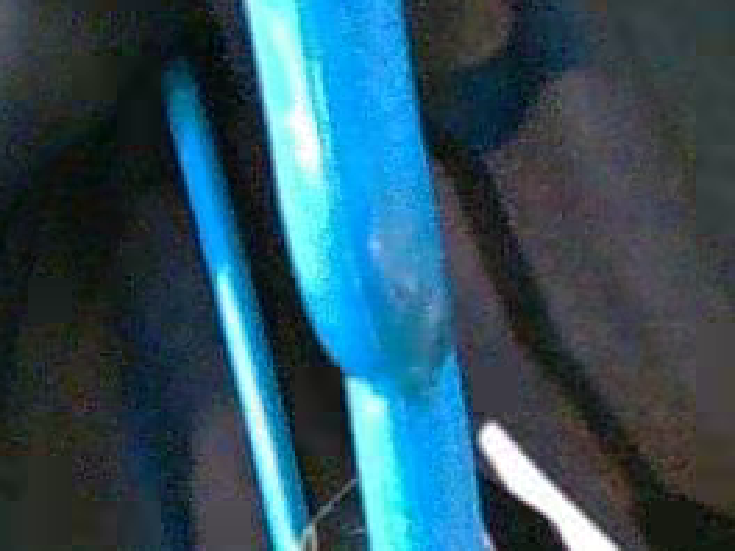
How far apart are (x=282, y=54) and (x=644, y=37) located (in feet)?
0.28

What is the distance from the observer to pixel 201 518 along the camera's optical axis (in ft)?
0.38

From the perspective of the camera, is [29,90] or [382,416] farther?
[29,90]

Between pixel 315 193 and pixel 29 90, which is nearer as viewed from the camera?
pixel 315 193

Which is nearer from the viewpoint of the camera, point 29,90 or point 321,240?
point 321,240

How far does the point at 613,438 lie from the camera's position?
0.12 m

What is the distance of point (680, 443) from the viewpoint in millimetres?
124

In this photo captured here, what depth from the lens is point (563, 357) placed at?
124 mm

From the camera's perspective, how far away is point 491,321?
0.12m

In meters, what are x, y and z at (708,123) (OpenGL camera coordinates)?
(0.039, 0.017, -0.130)

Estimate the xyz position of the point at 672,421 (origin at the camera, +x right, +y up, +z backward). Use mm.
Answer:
(34, -16, -124)

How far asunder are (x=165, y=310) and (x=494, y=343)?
0.04 m

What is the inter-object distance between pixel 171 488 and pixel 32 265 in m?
0.03

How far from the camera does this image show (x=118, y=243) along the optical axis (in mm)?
115

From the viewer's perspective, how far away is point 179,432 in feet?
0.38

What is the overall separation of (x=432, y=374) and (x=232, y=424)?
0.06 meters

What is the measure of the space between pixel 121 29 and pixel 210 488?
0.05 m

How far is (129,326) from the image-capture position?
0.12 meters

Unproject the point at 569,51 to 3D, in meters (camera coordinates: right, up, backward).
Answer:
(0.021, 0.024, -0.121)

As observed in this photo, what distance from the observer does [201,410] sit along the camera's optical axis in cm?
11.5
